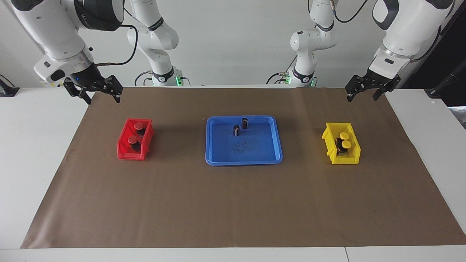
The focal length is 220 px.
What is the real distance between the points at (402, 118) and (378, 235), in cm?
64.9
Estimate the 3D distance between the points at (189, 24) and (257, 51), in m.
0.558
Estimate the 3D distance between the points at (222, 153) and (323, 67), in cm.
142.2
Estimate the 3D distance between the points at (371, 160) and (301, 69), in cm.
59.6
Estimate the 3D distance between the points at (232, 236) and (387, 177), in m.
0.699
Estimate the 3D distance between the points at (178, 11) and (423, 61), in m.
2.040
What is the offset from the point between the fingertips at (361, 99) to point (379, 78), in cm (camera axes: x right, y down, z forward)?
-2.1, -4.2, -12.5
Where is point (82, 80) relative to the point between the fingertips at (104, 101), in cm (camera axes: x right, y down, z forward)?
1.8, -3.9, -13.5
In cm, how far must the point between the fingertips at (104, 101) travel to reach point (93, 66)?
15.3
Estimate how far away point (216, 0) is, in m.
1.462
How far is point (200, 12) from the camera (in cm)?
152.1
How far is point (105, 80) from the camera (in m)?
0.658
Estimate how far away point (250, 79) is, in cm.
202.6
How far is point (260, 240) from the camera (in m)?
0.794
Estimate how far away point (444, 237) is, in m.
0.819
